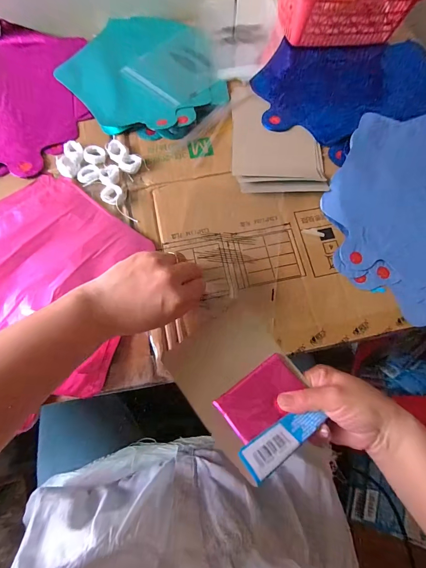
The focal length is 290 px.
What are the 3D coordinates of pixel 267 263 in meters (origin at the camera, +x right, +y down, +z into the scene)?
(0.066, -0.025, 0.354)

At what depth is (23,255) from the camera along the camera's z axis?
349 millimetres

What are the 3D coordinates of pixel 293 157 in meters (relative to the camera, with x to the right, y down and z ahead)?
(0.110, -0.174, 0.402)

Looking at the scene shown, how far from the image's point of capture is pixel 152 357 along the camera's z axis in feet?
1.062

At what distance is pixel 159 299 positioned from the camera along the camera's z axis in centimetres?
25.6

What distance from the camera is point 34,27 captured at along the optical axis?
50.3 centimetres

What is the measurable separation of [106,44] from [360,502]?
93.2 cm

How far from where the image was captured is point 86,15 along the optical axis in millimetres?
522

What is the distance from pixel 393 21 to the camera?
45.3cm

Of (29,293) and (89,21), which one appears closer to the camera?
(29,293)

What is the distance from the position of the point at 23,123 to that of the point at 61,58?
0.153 meters

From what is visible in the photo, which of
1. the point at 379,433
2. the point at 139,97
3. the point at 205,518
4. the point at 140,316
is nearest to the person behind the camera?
the point at 140,316

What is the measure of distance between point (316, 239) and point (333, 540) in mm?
369

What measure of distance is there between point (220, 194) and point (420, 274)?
263 mm

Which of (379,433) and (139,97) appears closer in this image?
(379,433)

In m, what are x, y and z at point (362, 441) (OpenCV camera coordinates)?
(0.145, 0.153, 0.284)

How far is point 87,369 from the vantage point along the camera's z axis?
308 millimetres

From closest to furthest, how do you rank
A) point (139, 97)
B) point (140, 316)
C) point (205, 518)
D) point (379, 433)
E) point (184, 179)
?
point (140, 316) → point (379, 433) → point (205, 518) → point (184, 179) → point (139, 97)

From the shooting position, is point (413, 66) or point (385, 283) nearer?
point (385, 283)

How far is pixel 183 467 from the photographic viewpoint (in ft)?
1.269

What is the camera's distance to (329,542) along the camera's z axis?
1.168 ft

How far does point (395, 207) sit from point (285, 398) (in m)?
0.278

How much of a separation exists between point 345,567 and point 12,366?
0.423 metres
